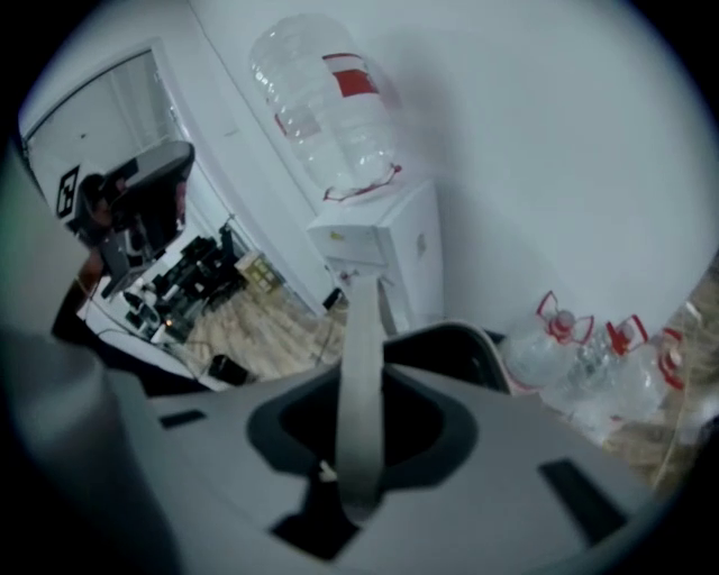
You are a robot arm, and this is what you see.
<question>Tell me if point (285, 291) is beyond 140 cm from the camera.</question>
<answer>Yes</answer>
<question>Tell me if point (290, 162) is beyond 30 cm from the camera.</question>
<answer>Yes</answer>
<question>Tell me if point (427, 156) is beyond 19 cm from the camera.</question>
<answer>Yes</answer>
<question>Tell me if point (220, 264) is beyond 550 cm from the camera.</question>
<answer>No</answer>
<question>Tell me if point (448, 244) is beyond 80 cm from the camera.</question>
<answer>No</answer>
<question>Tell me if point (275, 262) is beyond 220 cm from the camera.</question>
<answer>No</answer>
